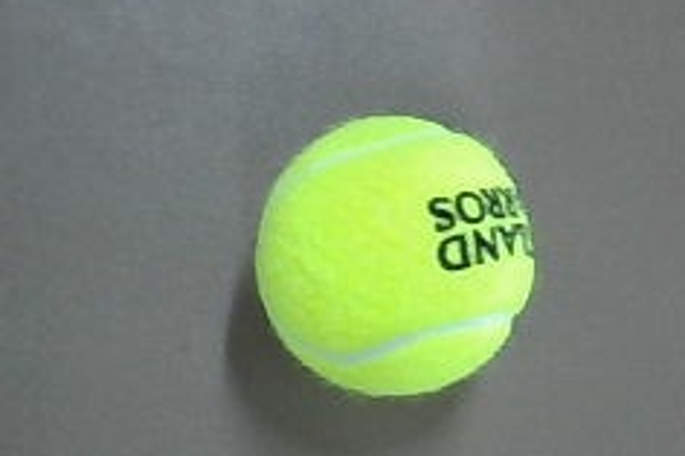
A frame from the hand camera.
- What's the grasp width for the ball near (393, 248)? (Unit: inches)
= 2.4
